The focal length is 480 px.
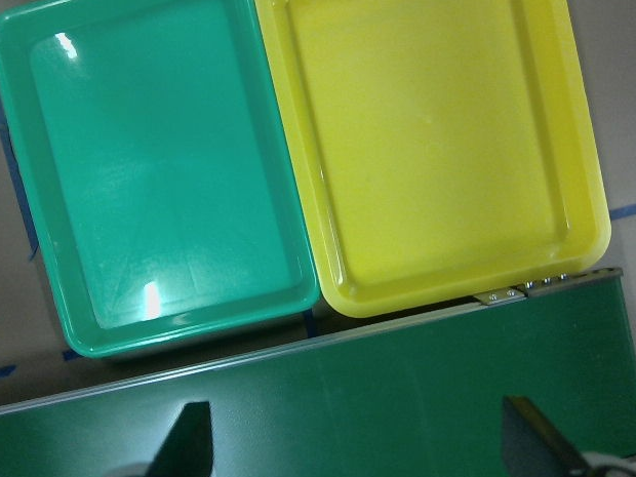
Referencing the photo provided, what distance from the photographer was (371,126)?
44.8cm

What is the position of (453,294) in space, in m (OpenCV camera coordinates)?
(0.122, 0.051, 0.429)

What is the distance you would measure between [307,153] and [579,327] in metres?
0.271

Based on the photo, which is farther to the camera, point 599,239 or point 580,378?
point 599,239

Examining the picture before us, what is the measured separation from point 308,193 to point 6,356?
34.9 cm

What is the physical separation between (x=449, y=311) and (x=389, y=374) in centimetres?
7.4

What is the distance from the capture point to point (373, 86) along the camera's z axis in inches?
17.53

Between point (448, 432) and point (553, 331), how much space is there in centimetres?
12.0

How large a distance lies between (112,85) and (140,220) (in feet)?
0.426

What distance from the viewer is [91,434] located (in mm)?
409

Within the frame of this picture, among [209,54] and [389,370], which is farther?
[209,54]

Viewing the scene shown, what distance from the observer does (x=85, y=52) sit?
1.480ft

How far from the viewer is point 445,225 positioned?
1.486 ft

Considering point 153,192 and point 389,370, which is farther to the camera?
point 153,192

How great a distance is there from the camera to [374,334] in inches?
15.61

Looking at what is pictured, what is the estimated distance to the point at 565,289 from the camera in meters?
0.388

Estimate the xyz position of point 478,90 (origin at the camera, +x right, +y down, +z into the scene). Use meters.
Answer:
(0.149, -0.137, 0.442)

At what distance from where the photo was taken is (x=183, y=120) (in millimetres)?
453

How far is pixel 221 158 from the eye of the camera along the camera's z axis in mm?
455

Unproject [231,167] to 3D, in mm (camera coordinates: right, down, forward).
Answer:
(-83, -68, 455)

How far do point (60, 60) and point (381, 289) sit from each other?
375 mm
